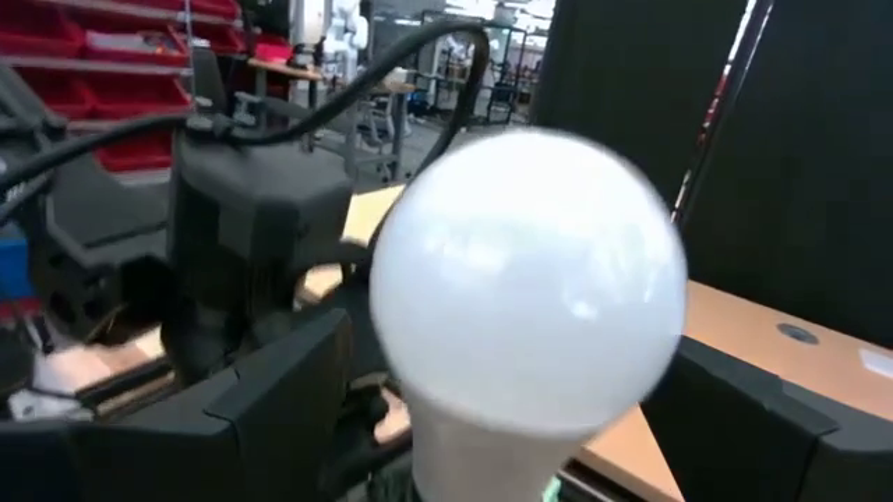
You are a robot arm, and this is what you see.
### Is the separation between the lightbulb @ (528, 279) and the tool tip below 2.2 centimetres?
no

